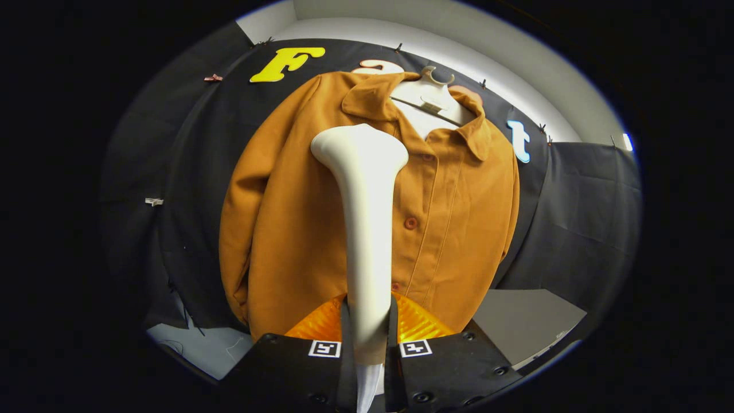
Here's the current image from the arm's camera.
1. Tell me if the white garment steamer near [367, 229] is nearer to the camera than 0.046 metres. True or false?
false
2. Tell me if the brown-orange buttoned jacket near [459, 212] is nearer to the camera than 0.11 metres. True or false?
false
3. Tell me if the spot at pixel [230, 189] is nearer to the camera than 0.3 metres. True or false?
true
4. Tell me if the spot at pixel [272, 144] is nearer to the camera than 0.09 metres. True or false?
false
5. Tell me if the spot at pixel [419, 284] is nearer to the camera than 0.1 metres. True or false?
false
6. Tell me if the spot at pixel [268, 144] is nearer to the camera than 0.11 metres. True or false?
false
